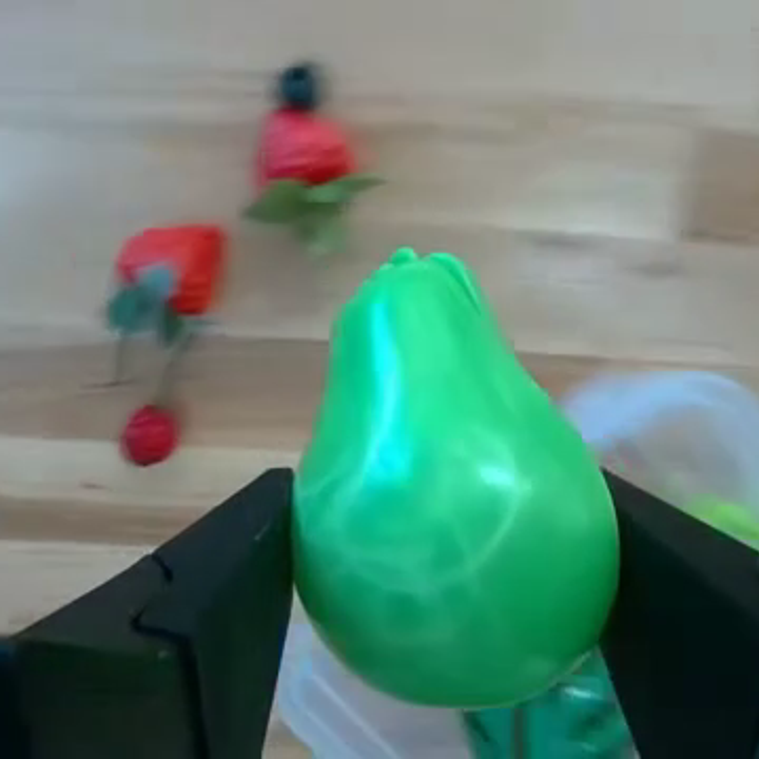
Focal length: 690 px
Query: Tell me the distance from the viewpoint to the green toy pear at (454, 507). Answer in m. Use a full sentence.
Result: The camera's distance to the green toy pear at (454, 507) comes out to 0.082m.
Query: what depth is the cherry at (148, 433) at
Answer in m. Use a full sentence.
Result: The camera is separated from the cherry at (148, 433) by 0.242m.
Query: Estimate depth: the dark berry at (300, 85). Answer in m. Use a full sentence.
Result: The depth of the dark berry at (300, 85) is 0.217m.
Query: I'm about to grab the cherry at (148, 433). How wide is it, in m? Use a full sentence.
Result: The cherry at (148, 433) is roughly 0.020m across.
